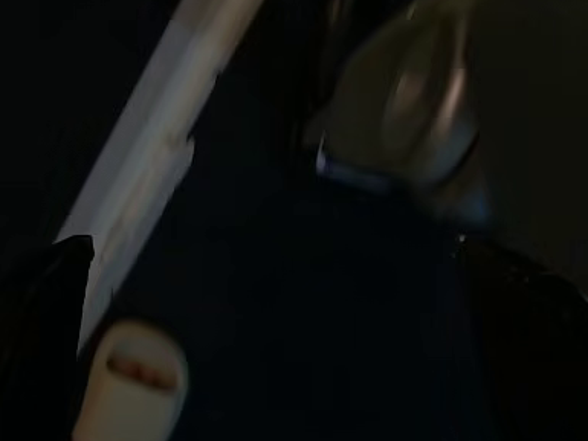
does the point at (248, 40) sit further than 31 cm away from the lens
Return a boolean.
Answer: true
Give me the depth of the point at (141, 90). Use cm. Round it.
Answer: 60 cm
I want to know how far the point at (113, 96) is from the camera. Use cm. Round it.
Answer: 59 cm
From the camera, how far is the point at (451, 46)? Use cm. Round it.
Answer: 24 cm
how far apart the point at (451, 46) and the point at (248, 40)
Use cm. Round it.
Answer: 38 cm
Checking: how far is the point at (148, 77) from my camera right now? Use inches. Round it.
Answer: 23 in
